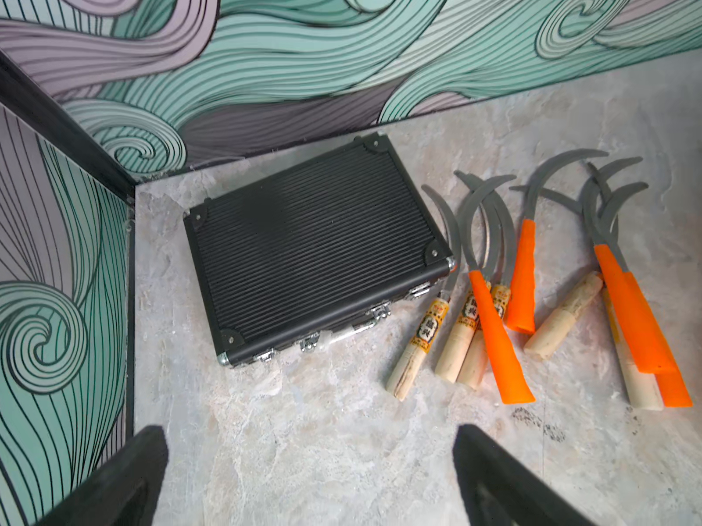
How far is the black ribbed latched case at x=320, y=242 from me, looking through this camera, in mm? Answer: Approximately 365 mm.
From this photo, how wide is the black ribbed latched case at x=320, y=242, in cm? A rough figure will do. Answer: That'd be about 20 cm.
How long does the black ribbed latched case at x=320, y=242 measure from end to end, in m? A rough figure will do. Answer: It's 0.29 m long.
